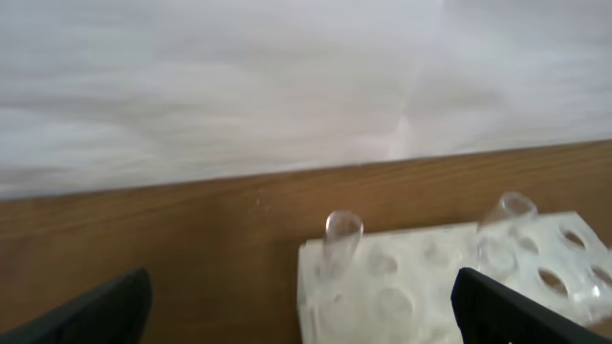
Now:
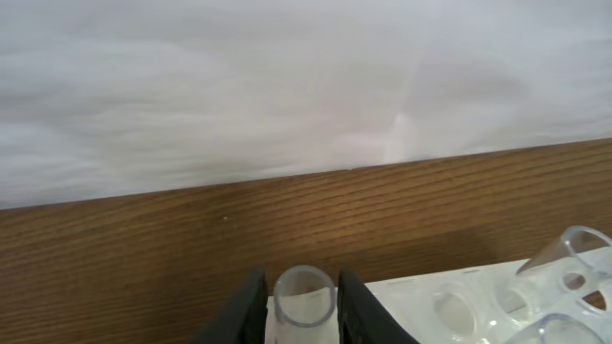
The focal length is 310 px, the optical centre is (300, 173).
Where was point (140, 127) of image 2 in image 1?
[195, 127]
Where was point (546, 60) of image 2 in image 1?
[520, 78]
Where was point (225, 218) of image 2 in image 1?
[258, 202]
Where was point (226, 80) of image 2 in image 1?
[266, 91]
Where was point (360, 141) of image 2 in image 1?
[369, 142]
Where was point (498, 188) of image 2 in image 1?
[482, 182]
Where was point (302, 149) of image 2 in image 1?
[321, 147]
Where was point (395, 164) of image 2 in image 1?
[397, 161]
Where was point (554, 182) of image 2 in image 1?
[529, 178]
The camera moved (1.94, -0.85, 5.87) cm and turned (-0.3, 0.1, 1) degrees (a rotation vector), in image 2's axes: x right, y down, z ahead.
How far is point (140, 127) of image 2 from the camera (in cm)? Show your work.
Same point in image 1: (195, 127)
Lens distortion: small
Corrected for the turn = (195, 127) rotated by (0.3, -0.1, -1) degrees = (194, 127)
Disparity in x = 194 - 140 = 54 px
Pixels from centre = 194 - 300 = -106 px
Depth = (focal length × move right - pixels from centre × move ahead) / disparity = (310 × 1.94 - (-106) × 5.87) / 54 = (601.4 - (-622.22)) / 54 = 1223.62 / 54 = 22.7 cm
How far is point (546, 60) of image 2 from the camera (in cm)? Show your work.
Same point in image 1: (520, 78)
Lens distortion: small
Corrected for the turn = (520, 78) rotated by (0.3, -0.1, -1) degrees = (518, 73)
Disparity in x = 518 - 546 = -28 px
Pixels from centre = 518 - 300 = 218 px
Depth = (focal length × move right - pixels from centre × move ahead) / disparity = (310 × 1.94 - 218 × 5.87) / (-28) = (601.4 - 1279.66) / (-28) = -678.26 / (-28) = 24.2 cm
